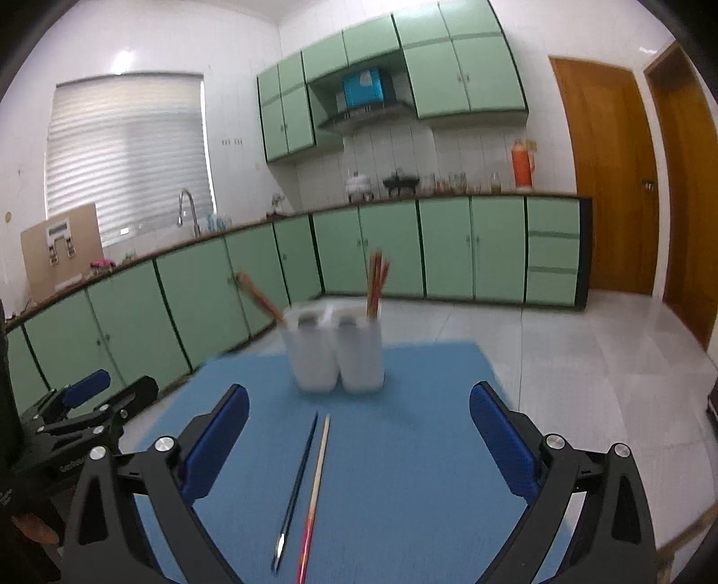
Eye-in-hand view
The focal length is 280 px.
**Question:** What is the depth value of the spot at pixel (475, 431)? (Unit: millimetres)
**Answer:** About 304mm.

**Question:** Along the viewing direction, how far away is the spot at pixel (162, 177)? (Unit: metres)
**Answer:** Around 1.529m.

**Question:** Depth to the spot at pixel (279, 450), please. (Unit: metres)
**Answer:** About 0.322m.

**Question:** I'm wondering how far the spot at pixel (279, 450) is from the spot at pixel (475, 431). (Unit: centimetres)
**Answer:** I'd say 25.7cm.

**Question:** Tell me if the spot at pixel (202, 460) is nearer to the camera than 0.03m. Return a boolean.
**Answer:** false

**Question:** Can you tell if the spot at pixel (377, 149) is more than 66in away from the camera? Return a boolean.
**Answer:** true

